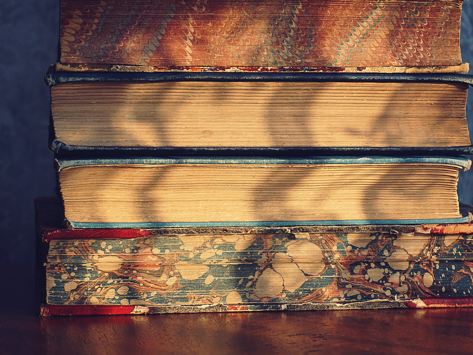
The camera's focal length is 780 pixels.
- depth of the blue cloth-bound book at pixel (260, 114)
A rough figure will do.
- Approximately 38 cm.
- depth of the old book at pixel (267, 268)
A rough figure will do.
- Approximately 37 cm.
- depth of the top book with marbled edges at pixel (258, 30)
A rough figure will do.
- Approximately 38 cm.
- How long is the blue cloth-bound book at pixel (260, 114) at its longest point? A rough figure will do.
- Approximately 20 cm.
